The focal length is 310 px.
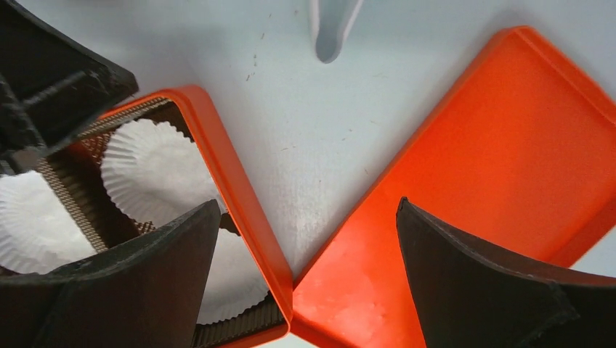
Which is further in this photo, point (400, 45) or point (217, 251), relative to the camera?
point (217, 251)

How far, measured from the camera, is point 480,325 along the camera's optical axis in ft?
0.255

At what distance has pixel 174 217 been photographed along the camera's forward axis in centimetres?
25.3

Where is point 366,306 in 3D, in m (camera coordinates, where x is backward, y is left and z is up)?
(-0.308, -0.055, -0.130)

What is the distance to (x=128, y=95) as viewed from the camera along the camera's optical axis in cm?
19.0

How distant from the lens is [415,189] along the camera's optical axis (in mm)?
270

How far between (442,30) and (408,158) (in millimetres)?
100

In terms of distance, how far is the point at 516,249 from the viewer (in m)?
0.297

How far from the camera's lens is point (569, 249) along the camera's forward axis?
0.976ft

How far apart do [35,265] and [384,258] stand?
0.966 feet

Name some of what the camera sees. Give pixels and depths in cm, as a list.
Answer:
- box [240, 196]: 22.0 cm
- orange lid [494, 167]: 26.8 cm

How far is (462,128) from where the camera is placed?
255mm

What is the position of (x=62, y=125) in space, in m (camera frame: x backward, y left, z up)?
(-0.148, 0.119, 0.023)

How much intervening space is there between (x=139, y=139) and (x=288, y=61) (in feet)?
0.402

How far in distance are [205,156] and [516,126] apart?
0.246 meters

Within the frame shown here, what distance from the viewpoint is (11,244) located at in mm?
244

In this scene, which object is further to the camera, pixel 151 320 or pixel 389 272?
pixel 389 272

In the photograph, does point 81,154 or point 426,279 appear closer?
point 426,279
